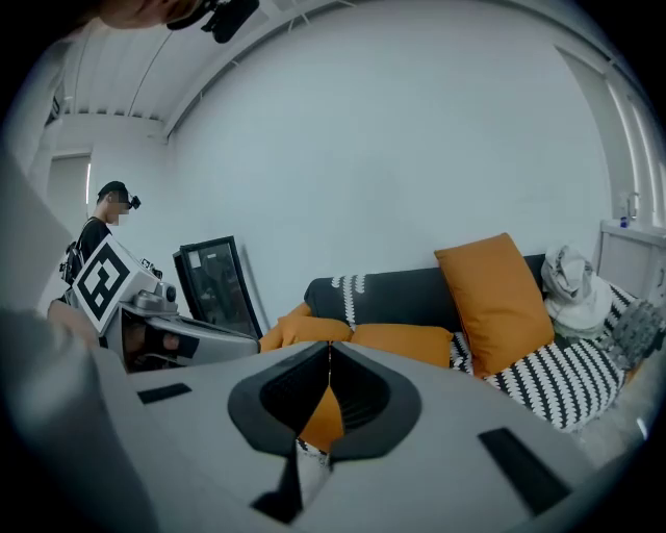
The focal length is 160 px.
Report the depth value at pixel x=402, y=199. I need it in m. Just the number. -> 0.643
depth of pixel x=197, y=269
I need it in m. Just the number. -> 0.884
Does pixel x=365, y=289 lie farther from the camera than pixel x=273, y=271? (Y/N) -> N
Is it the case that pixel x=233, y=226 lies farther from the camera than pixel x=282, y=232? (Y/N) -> Y
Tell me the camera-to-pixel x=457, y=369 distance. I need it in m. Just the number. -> 0.412
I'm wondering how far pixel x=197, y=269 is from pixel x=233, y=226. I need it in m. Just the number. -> 0.400
